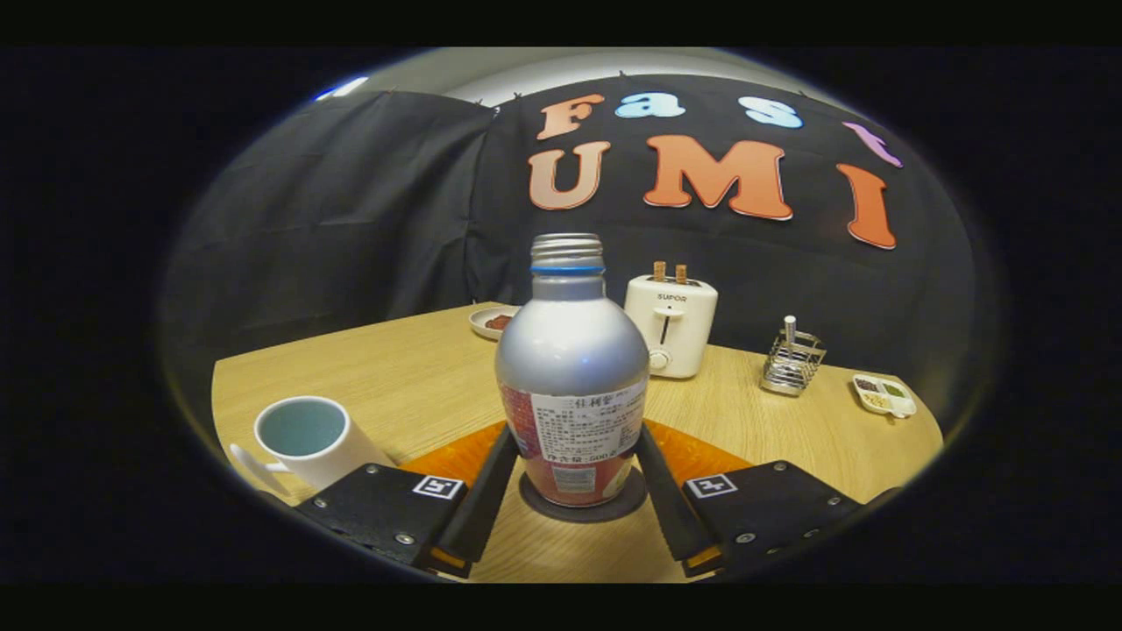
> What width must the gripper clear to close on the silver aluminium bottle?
5.9 centimeters
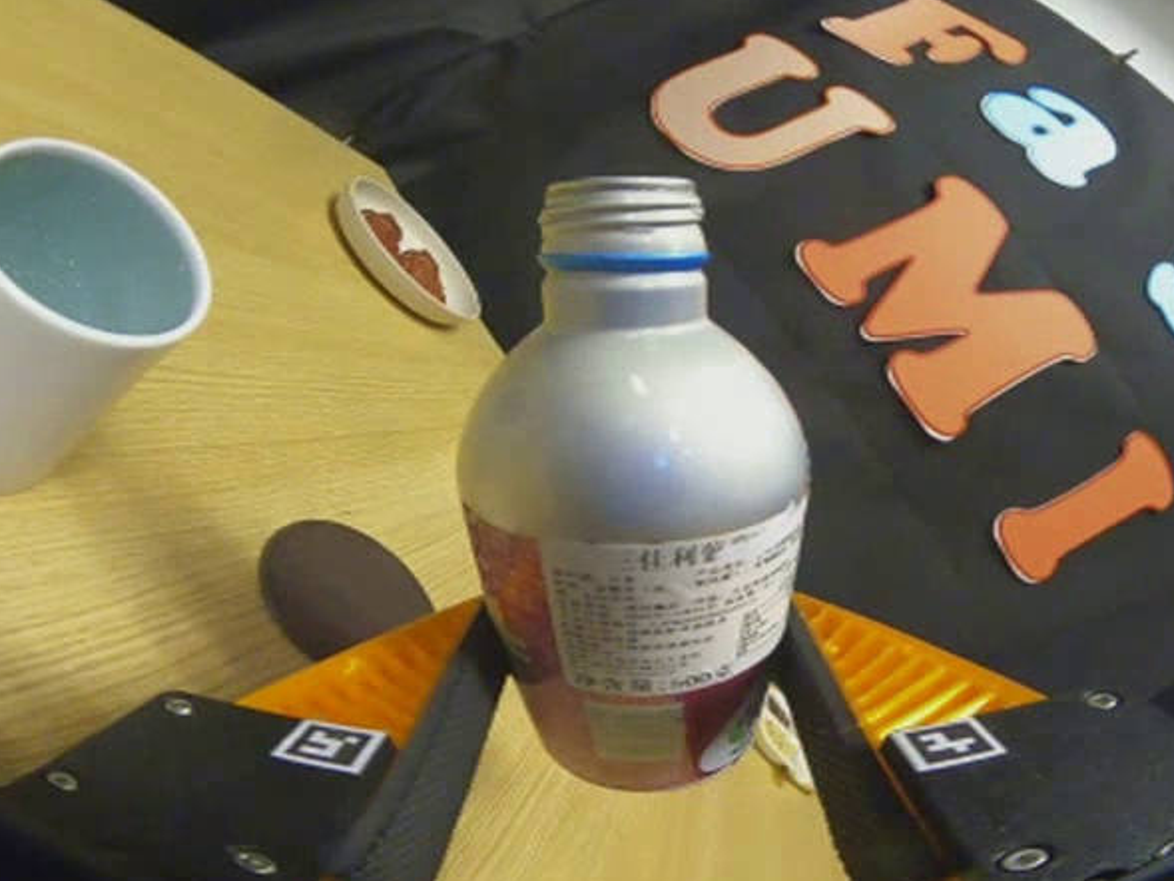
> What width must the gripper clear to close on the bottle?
6.1 centimeters
